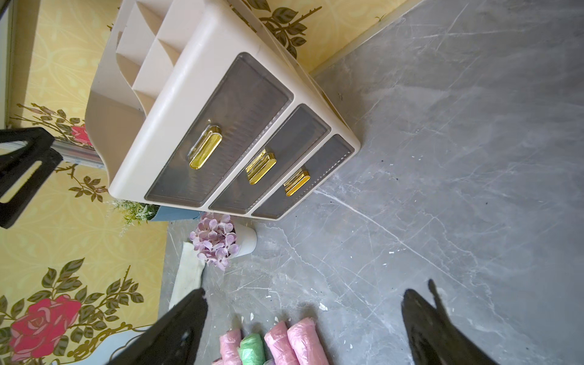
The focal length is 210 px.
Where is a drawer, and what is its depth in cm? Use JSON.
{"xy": [303, 130], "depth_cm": 23.8}
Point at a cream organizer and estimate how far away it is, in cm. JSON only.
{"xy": [217, 131], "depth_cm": 19.1}
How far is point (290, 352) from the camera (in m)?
0.304
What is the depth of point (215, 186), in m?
0.244
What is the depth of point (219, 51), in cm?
14.9
